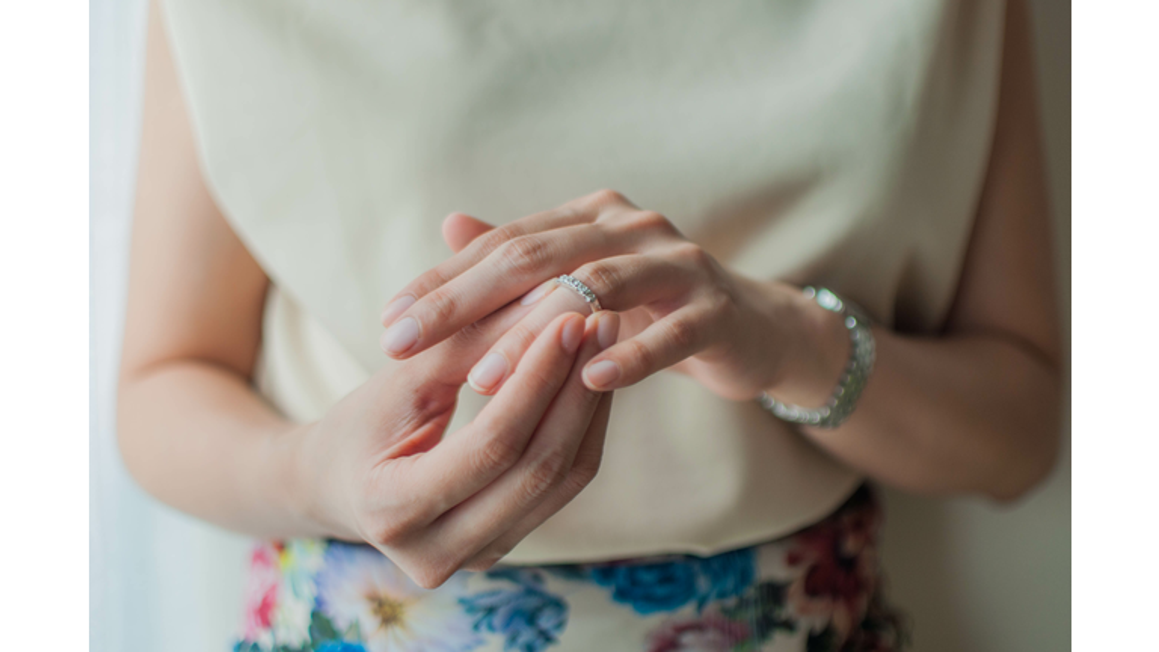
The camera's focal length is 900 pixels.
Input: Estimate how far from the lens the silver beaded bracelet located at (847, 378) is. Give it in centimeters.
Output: 39.0 cm
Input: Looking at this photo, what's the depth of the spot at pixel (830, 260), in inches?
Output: 16.1 in
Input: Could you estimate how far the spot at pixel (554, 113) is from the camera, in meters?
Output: 0.389 m
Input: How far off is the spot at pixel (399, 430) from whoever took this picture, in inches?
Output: 11.7 in
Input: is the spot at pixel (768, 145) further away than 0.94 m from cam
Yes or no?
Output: No
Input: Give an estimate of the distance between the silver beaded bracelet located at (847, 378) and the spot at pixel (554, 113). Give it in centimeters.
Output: 17.0 cm
